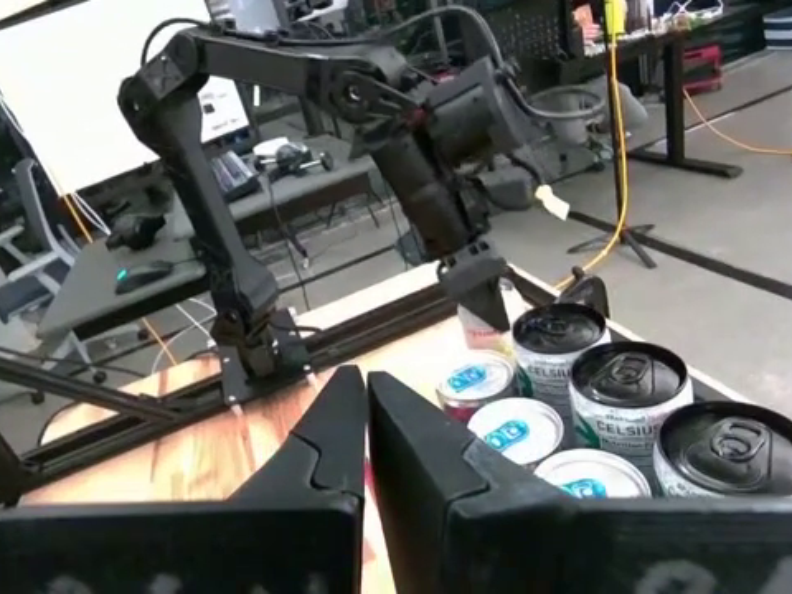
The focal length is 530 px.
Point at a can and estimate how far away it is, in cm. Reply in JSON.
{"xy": [518, 426], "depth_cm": 29.6}
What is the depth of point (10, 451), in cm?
68.2
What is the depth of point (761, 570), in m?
0.036
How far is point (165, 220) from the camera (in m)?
1.405
